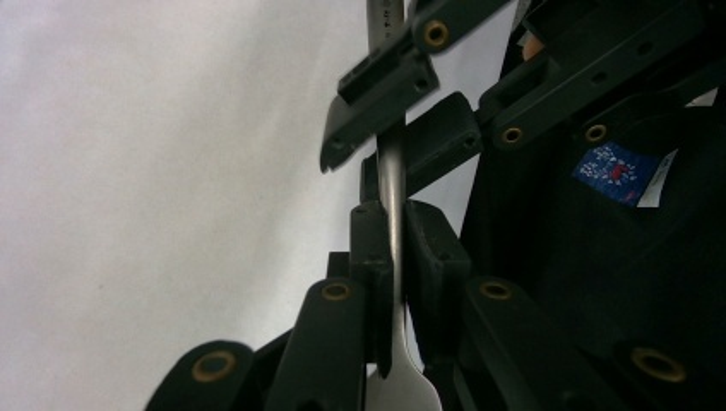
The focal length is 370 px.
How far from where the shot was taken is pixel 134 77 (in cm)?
15.6

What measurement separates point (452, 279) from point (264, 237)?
11.4 cm

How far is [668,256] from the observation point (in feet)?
0.715

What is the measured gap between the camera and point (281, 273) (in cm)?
16.4

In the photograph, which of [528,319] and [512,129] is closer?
[528,319]

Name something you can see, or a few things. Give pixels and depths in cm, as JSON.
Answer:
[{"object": "metal utensil handle", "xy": [392, 172], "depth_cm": 9.7}]

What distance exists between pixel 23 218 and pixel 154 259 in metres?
0.050

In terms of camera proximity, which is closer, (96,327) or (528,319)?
(528,319)

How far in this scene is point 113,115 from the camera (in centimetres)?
15.3

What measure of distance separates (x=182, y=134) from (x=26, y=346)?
10.0 centimetres

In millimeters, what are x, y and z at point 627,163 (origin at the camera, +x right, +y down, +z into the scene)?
(172, -28, 240)

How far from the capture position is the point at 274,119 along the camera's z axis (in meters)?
0.169

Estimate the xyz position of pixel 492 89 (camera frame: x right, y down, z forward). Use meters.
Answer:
(0.041, -0.037, 0.118)

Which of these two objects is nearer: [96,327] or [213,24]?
[96,327]

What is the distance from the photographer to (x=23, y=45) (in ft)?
0.485

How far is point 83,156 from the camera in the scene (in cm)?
15.0

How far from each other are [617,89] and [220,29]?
157 millimetres

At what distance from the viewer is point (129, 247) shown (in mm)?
151
